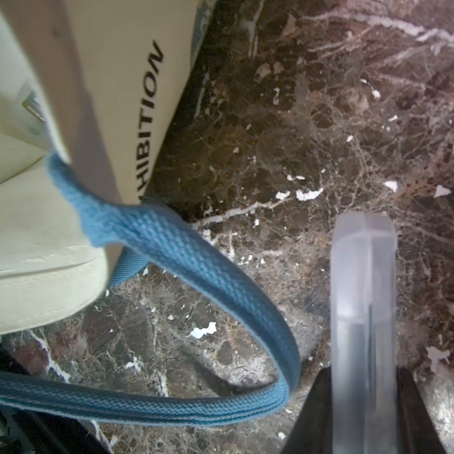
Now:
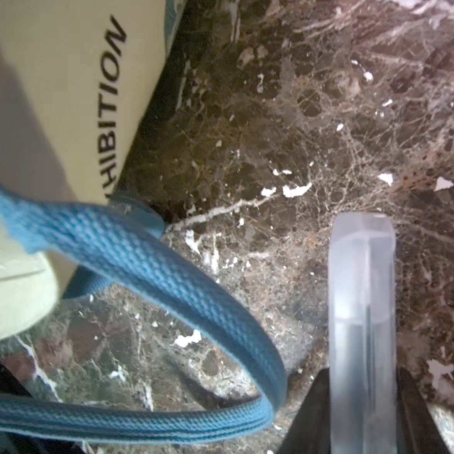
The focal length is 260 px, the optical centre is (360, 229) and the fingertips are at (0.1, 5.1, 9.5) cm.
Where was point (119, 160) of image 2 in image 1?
[150, 166]
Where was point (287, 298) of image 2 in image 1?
[299, 293]
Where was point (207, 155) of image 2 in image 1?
[224, 160]
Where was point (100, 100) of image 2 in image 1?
[141, 114]
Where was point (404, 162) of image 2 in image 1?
[407, 171]
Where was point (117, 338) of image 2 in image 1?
[133, 330]
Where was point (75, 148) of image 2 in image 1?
[121, 156]
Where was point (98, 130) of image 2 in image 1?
[137, 140]
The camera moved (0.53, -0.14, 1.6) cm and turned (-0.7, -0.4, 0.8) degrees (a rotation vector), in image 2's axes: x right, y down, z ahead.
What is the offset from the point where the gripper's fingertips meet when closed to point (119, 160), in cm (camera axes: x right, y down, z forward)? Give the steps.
Same point in image 1: (150, 166)
Lens distortion: small
Without the rotation = (150, 166) rotated by (0.7, 0.4, -0.8) degrees = (151, 166)
Shift in x = 151 - 119 = 32 px
Pixels from centre = 151 - 360 = -209 px
Depth = (focal length * move right - pixels from centre * move ahead) / shift = (260 * 0.53 - (-209) * 1.6) / 32 = (137.8 - (-334.4)) / 32 = 472.2 / 32 = 14.8 cm
Right of the camera ≈ -13.8 cm
Down from the camera ≈ -3.7 cm
From the fingertips = (right, down, depth) - fingertips = (-13.8, -3.7, 14.8) - (0.1, 5.1, 9.5) = (-13.9, -8.8, 5.3) cm
Would closing now pinch that exact spot? no
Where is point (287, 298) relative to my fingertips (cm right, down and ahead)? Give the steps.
Same point in image 1: (299, 293)
Lens distortion: small
Without the rotation = (299, 293) rotated by (0.7, 0.4, -0.8) degrees = (302, 290)
Shift in x = 302 - 287 = 15 px
Pixels from centre = 302 - 360 = -58 px
Depth = (focal length * move right - pixels from centre * move ahead) / shift = (260 * 0.53 - (-58) * 1.6) / 15 = (137.8 - (-92.8)) / 15 = 230.6 / 15 = 15.4 cm
Right of the camera ≈ -4.3 cm
Down from the camera ≈ 3.9 cm
From the fingertips = (right, down, depth) - fingertips = (-4.3, 3.9, 15.4) - (0.1, 5.1, 9.5) = (-4.4, -1.2, 5.9) cm
Would closing now pinch that exact spot? no
